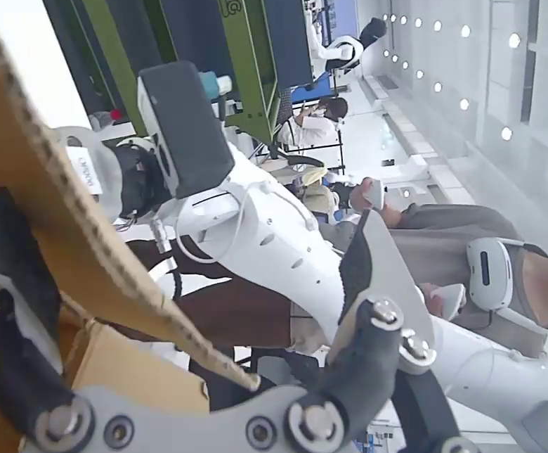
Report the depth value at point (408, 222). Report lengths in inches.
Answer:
39.5
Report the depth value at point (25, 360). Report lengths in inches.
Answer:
2.3
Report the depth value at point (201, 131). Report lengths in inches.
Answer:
6.4
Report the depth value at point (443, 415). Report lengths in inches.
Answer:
3.4
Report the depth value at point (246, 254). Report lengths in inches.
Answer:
14.2
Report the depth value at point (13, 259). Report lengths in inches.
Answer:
3.0
